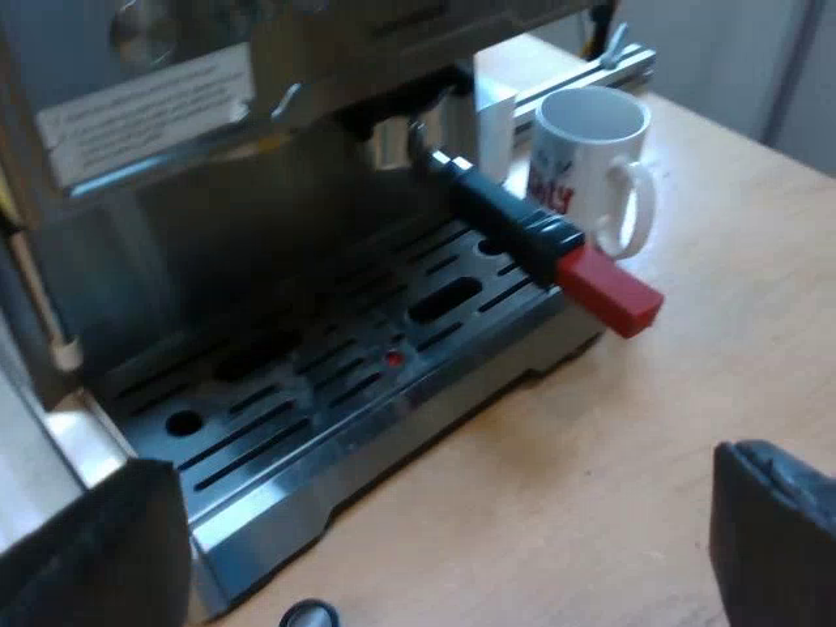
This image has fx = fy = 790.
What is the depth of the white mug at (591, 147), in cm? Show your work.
True size ≈ 11.4 cm
Edges: (591, 86), (591, 238)
Apparent size = 238 - 86 = 152 px
Depth = focal length · true size / apparent size = 790 · 11.4 / 152 = 59.2 cm
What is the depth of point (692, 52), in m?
1.445
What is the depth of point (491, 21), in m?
0.333
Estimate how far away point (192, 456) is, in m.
0.394
